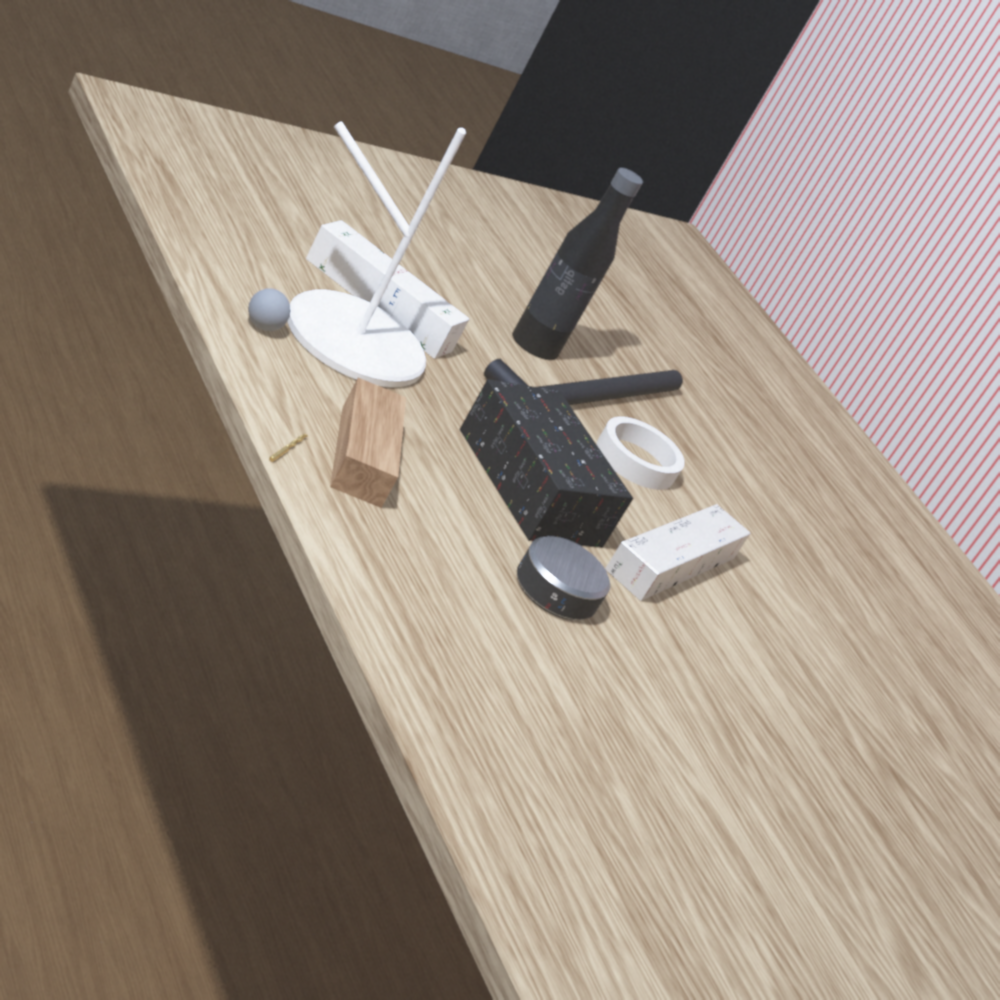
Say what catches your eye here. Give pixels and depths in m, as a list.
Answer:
- bottle (575, 273): 2.096 m

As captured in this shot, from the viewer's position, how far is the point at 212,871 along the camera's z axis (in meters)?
2.592

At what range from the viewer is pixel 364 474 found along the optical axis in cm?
173.1

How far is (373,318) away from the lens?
201.1cm

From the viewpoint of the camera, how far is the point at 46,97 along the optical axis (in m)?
4.217

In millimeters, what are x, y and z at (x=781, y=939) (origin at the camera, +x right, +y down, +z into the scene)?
(226, 352, 1519)

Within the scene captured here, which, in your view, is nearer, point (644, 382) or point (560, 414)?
point (560, 414)

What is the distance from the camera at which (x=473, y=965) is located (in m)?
2.681

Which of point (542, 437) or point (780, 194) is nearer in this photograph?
point (542, 437)

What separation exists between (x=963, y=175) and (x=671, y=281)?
1.334 feet

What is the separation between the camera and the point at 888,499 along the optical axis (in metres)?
2.289

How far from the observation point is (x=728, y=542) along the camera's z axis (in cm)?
193.1

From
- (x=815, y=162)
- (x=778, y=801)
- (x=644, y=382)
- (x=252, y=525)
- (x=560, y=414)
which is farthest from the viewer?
(x=252, y=525)

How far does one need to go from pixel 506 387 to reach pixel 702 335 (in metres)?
0.584

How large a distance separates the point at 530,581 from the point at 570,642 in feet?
0.223

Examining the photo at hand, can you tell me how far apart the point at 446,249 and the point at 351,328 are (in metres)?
0.336

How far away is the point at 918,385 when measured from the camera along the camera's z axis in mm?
2354

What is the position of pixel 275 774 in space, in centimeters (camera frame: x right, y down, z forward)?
(-33.2, 40.7, 280.6)
